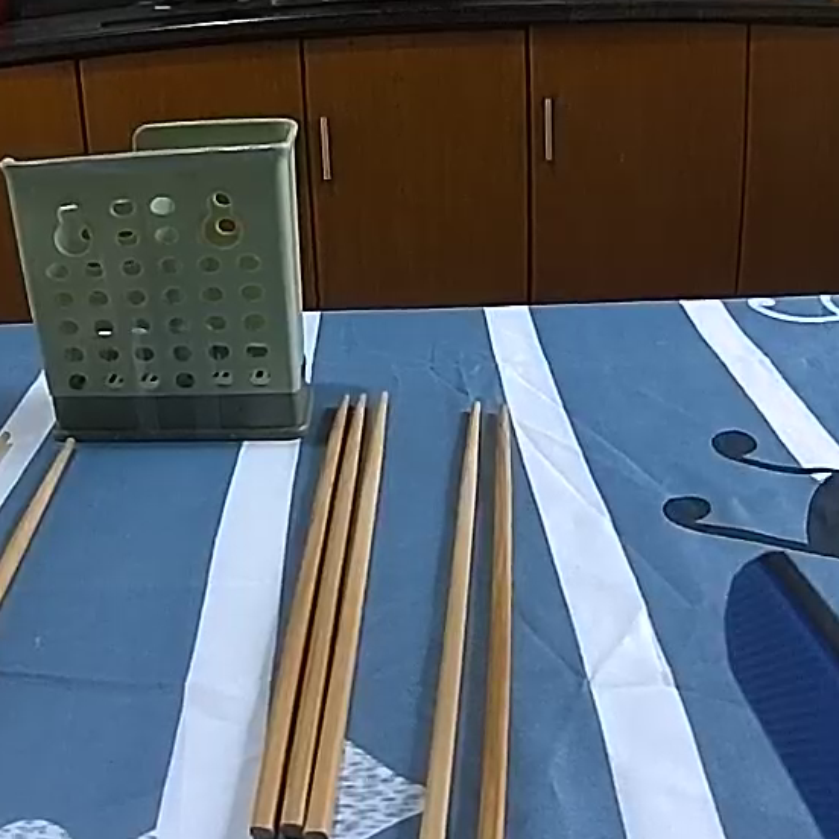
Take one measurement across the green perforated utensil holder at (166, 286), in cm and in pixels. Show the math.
Physical span ~ 13.0 cm
Edges: (26, 292), (301, 277)
Span in the image = sqrt((301 - 26)**2 + (292 - 277)**2) = 275 px
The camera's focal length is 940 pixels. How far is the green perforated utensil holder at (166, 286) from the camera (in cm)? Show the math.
Depth = focal length * physical span / span in the image = 940 * 13.0 / 275 = 44.4 cm
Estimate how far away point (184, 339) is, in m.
0.430
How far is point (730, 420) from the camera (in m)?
0.436
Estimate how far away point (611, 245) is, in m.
1.631
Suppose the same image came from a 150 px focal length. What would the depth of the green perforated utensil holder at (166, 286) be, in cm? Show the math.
Depth = focal length * physical span / span in the image = 150 * 13.0 / 275 = 7.1 cm
